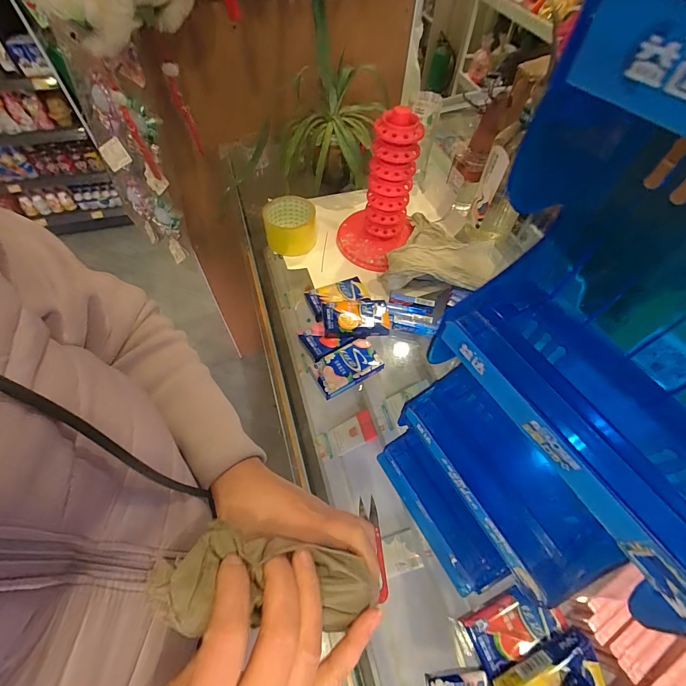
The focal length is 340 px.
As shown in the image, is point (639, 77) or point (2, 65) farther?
point (2, 65)

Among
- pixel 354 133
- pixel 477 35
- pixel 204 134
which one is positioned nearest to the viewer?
pixel 354 133

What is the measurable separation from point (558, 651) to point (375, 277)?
1.606 ft

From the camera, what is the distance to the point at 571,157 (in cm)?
12.0

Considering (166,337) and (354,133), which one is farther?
(354,133)

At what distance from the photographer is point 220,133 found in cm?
84.3

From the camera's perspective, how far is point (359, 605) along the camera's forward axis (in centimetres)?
21.2

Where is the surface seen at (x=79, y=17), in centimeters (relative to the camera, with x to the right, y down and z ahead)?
(-38.5, -47.6, 50.1)

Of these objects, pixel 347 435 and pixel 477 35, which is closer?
pixel 347 435

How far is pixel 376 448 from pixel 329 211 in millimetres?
471

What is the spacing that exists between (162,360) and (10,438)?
19.5 centimetres

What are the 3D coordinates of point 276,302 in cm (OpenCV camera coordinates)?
(-17.7, -10.9, 90.9)

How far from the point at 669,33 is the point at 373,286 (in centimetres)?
50.6

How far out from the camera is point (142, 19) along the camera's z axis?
1.800ft

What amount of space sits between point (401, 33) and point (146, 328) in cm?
85.5

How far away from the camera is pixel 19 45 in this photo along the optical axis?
1253 millimetres

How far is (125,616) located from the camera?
19.4 centimetres

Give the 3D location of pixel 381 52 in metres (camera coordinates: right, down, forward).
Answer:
(0.098, -0.732, 0.863)

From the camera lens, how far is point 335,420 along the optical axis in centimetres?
71.0

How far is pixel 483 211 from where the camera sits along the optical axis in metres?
0.572

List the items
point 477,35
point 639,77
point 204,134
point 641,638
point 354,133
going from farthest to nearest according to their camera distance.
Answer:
point 477,35
point 204,134
point 354,133
point 641,638
point 639,77

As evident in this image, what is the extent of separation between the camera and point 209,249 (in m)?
1.065

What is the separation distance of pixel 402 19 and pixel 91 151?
1565mm
